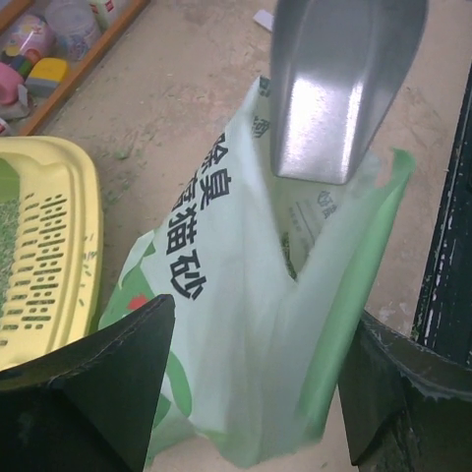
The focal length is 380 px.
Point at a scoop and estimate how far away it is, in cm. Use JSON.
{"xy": [342, 53], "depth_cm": 22.1}
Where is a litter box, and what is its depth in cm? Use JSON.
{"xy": [45, 172], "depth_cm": 34.3}
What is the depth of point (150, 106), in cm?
50.2
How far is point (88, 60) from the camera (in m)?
0.513
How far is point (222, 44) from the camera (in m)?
0.548
